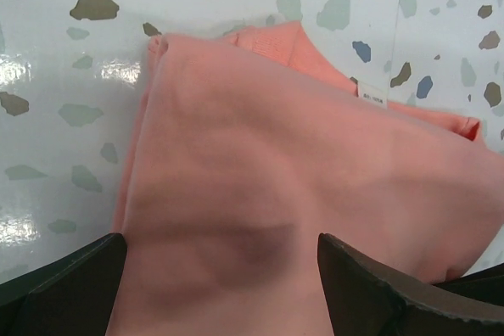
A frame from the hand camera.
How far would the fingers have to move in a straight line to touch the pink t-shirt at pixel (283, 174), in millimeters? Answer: 43 millimetres
